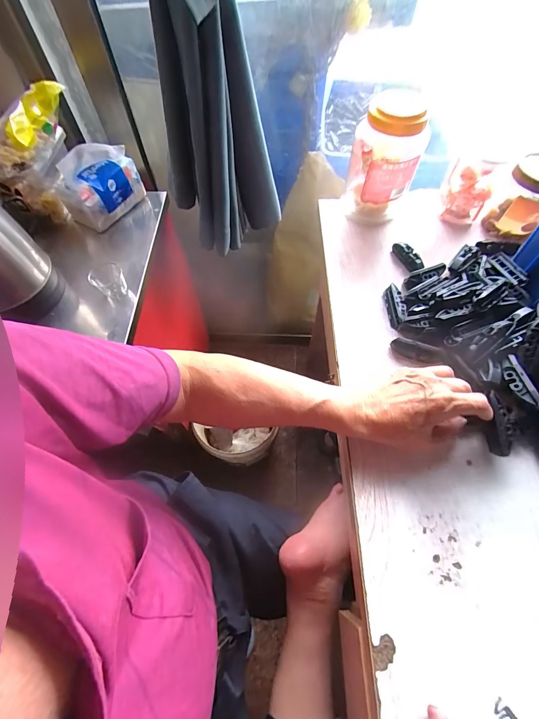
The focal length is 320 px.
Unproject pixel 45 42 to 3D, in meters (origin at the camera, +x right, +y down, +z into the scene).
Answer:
(-0.472, -0.668, 0.671)

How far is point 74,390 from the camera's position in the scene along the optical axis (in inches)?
9.63

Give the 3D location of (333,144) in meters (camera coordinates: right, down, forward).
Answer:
(0.215, -0.727, 1.077)

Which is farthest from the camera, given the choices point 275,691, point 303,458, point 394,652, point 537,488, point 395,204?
point 303,458

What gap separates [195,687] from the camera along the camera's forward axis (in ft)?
0.936

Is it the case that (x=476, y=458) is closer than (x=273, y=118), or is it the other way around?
(x=476, y=458)

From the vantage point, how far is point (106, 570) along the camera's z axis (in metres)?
0.221

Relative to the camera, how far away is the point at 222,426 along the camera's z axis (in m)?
0.388

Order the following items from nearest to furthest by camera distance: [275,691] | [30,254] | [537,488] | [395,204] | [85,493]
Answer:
[85,493] → [537,488] → [275,691] → [30,254] → [395,204]

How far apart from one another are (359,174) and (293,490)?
932mm

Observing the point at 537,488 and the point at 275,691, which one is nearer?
the point at 537,488

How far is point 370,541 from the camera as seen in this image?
0.330 metres

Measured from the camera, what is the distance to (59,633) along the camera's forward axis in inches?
6.90

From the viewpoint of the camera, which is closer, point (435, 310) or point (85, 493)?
point (85, 493)

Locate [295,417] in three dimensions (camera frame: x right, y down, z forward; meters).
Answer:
(0.030, 0.066, 0.366)

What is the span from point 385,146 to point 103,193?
0.530 metres

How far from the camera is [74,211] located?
0.677 meters

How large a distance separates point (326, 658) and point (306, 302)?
0.987m

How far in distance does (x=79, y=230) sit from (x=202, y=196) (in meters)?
0.347

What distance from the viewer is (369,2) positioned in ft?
2.051

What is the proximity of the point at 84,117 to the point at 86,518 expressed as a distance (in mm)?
937

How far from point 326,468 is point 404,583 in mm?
767

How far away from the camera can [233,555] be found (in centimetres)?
43.3
